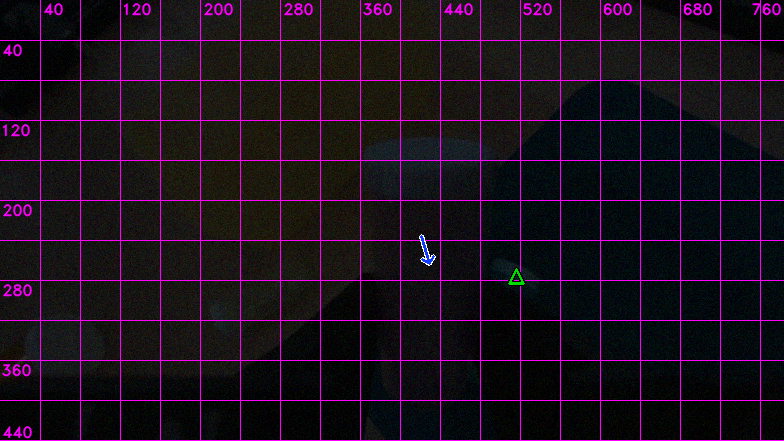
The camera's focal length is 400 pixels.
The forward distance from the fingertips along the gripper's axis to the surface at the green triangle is 8.9 centimeters.
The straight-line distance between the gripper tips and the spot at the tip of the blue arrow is 2.9 centimeters.
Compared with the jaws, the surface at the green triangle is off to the right.
